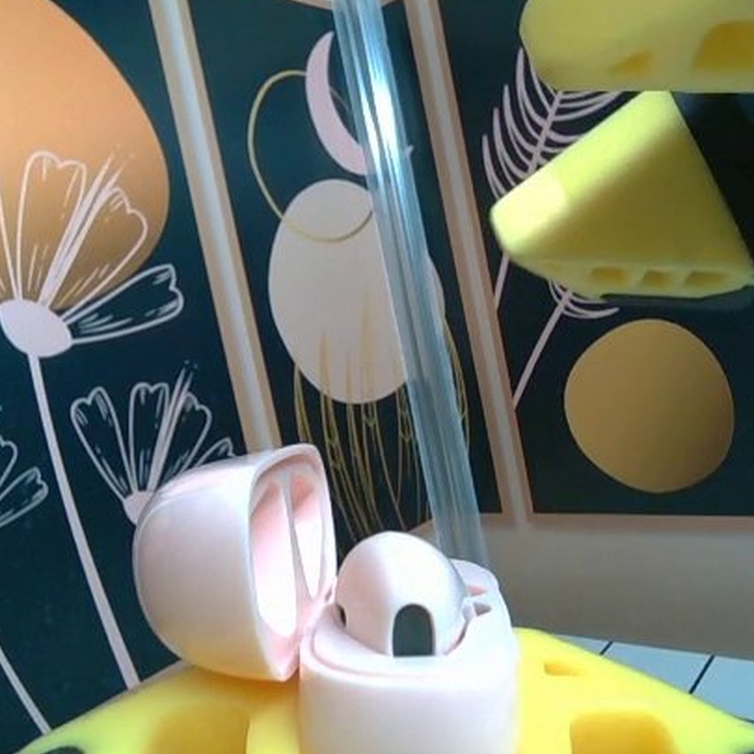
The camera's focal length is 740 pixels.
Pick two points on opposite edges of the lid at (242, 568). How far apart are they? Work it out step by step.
Physical size ≈ 2.2 cm
Edge pixels: (136, 583), (335, 556)
Size in pixels = √((335 − 136)² + (583 − 556)²) = 201 px
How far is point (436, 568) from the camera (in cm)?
6.9
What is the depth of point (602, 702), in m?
0.07
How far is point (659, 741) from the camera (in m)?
0.07
